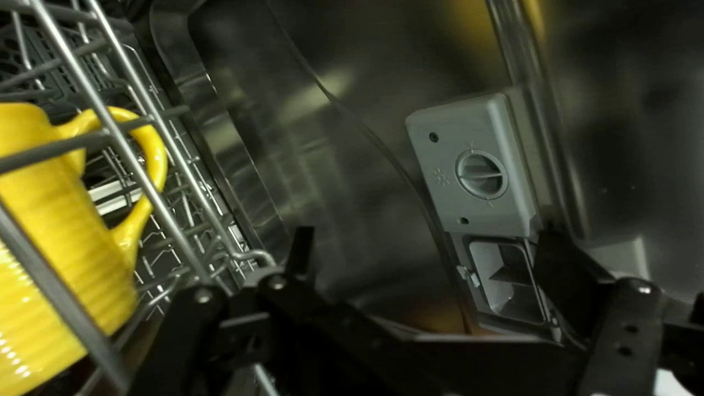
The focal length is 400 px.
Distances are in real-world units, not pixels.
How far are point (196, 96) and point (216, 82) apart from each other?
0.040 m

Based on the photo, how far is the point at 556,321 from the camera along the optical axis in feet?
0.966

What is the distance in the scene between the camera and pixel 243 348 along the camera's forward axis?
0.111m

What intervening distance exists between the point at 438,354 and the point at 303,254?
0.058m

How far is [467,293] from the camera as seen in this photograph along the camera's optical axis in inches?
14.59

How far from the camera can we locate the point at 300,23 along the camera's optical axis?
35.8 cm

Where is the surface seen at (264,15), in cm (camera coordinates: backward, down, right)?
(-40.2, -18.2, -8.8)

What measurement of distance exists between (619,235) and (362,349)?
21.6 centimetres

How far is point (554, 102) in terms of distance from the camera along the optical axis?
223 millimetres

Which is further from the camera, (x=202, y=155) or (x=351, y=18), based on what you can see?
(x=202, y=155)

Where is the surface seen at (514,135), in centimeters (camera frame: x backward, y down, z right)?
(-25.2, -4.0, 10.1)

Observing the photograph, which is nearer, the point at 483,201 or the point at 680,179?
the point at 680,179

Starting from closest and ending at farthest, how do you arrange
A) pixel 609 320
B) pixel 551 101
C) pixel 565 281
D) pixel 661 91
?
1. pixel 609 320
2. pixel 565 281
3. pixel 661 91
4. pixel 551 101

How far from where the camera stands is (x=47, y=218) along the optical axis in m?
0.157

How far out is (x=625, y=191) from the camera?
0.721ft

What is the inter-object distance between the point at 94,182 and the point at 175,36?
234mm

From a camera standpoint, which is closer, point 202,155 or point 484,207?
point 484,207

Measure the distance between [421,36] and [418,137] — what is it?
0.071m

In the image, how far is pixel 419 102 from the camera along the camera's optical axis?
300 mm

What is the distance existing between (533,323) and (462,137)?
6.24 inches

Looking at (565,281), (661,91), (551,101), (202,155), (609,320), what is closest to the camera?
(609,320)

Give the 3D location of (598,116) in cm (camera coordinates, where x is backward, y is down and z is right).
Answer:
(-21.1, -4.3, 12.9)

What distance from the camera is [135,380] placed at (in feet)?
0.260
